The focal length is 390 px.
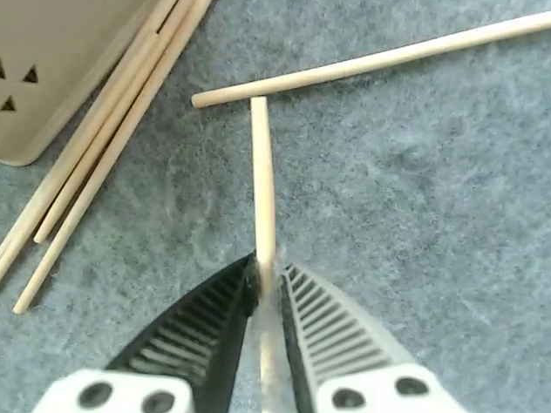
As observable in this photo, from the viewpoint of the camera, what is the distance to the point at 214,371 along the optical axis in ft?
0.286

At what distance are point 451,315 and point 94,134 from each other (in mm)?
177

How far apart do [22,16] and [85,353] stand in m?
0.164

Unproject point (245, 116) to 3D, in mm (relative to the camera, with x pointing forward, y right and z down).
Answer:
(169, -13, -39)

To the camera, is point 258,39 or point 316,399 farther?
point 258,39

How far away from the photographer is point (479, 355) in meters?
0.173

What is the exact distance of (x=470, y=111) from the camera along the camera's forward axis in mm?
155

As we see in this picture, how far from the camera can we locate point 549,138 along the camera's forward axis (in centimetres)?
15.2

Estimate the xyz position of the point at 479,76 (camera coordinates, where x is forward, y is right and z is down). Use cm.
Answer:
(15.1, 7.8, -5.0)

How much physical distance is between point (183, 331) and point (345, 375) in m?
0.039

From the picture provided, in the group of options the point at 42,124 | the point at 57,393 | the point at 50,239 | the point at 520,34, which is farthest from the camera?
the point at 50,239

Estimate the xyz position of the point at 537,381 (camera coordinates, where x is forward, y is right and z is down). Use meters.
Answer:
(0.171, 0.115, 0.076)

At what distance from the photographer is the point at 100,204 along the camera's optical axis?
0.189 m

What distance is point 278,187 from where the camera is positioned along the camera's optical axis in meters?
0.173

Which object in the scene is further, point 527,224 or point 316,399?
point 527,224

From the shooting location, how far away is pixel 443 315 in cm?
17.2

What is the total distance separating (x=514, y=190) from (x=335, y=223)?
7.2 cm

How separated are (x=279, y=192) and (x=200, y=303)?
0.255 feet

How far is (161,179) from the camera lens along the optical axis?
0.595 feet

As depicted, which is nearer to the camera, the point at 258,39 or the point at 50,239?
the point at 258,39

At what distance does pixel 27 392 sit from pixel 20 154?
0.135 metres

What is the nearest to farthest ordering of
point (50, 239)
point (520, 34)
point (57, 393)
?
point (57, 393), point (520, 34), point (50, 239)

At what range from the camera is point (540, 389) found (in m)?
0.172
